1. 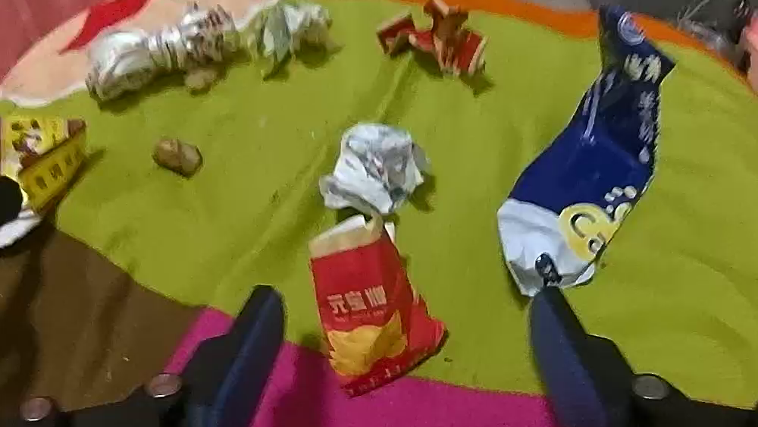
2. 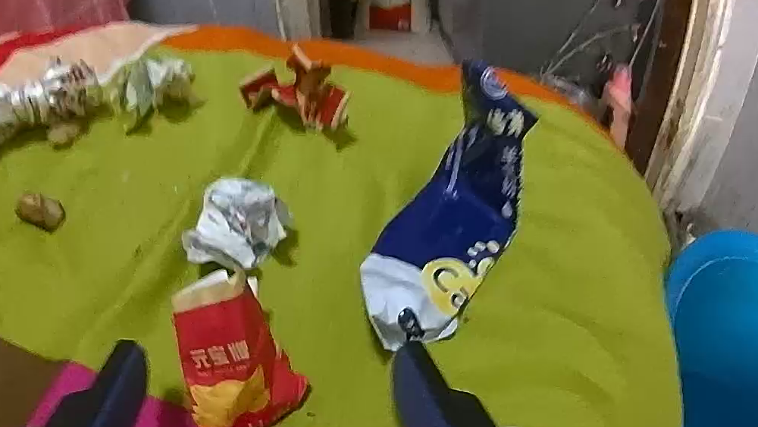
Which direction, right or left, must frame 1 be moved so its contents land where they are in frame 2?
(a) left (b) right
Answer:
(a)
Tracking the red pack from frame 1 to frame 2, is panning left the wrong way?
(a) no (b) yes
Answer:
(a)
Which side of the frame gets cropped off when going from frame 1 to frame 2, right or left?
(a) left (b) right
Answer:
(a)
